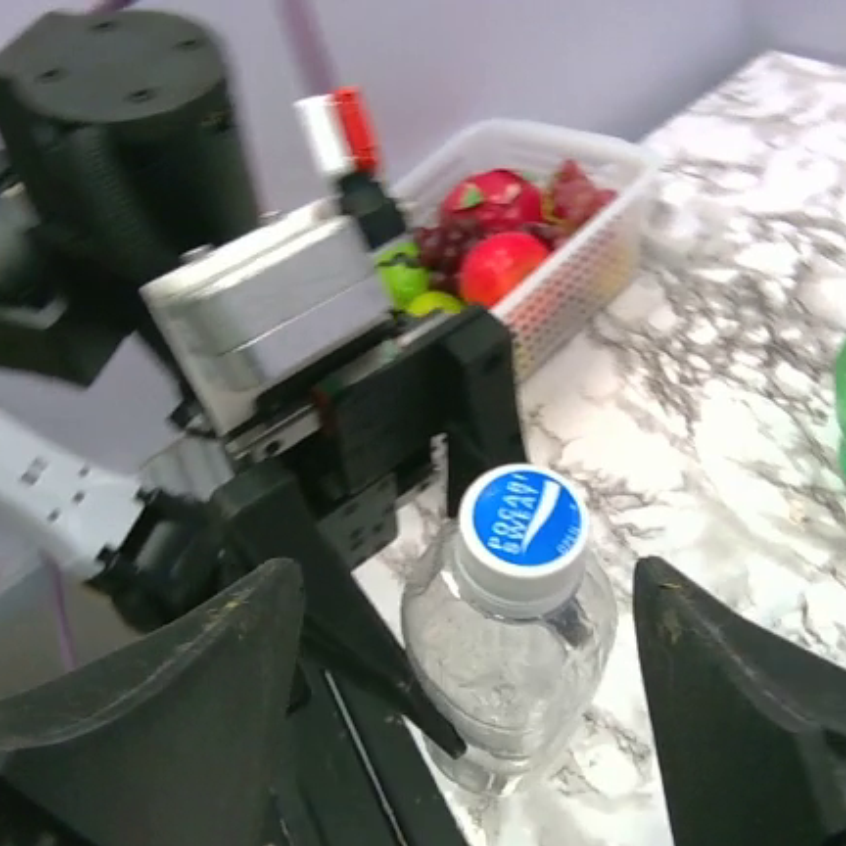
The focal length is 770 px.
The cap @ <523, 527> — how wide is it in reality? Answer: roughly 2.8 cm
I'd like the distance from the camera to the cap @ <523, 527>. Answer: roughly 16.9 cm
